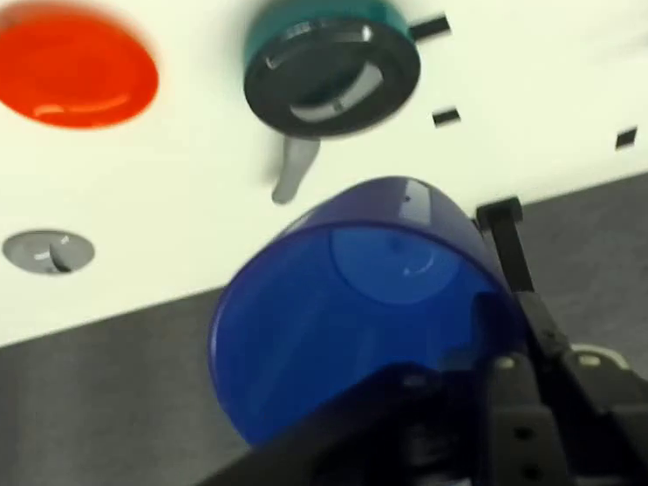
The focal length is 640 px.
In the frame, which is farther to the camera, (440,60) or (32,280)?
(32,280)

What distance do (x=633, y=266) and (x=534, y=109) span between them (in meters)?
0.613

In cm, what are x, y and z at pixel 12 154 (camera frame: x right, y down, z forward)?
(-22.2, -6.3, 48.5)

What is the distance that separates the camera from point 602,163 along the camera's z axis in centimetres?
61.4

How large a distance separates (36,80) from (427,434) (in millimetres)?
375

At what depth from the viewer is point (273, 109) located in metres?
0.421

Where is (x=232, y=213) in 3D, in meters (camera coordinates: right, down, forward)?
(-0.083, -0.027, 0.599)

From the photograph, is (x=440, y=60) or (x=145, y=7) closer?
(x=145, y=7)

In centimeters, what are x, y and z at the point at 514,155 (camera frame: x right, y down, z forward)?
(17.6, -8.1, 57.7)

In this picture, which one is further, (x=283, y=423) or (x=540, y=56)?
(x=540, y=56)

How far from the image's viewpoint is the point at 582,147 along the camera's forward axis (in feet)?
1.906

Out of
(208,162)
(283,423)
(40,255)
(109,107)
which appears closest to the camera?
(283,423)

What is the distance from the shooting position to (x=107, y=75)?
16.39 inches

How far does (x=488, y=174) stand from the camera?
0.598 m

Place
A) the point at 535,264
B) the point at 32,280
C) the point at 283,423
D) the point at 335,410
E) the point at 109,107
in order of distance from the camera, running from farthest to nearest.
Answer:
the point at 535,264 → the point at 32,280 → the point at 109,107 → the point at 283,423 → the point at 335,410

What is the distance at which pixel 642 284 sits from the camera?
994 millimetres

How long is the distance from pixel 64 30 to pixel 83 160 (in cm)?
13.4

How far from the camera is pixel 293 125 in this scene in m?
0.434

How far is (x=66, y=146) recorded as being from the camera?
48.3 centimetres

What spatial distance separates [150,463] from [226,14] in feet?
3.040

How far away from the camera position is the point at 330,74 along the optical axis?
40.3cm

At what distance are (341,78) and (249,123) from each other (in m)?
0.104

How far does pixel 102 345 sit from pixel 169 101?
91.7 centimetres
